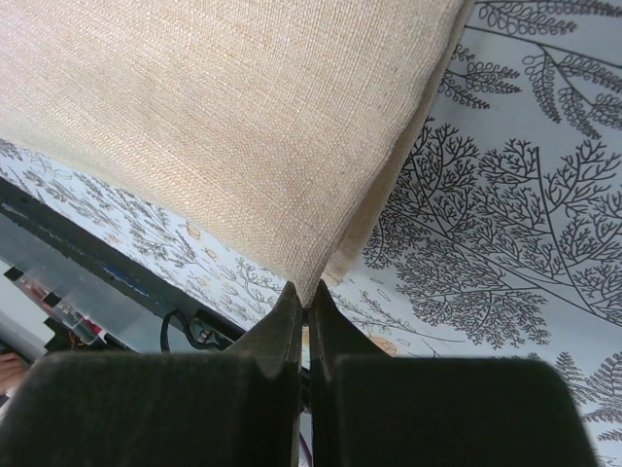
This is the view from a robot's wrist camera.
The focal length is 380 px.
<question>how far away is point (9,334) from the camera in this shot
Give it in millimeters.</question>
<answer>Around 2104 mm.</answer>
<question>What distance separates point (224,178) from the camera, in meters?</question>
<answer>I'd say 0.126 m.</answer>
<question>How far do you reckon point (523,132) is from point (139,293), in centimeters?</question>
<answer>About 39.7 cm, straight-line.</answer>
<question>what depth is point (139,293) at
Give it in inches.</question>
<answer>15.9 in.</answer>
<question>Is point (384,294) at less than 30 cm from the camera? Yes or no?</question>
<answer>yes</answer>
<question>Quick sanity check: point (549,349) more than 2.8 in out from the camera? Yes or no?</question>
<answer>yes</answer>
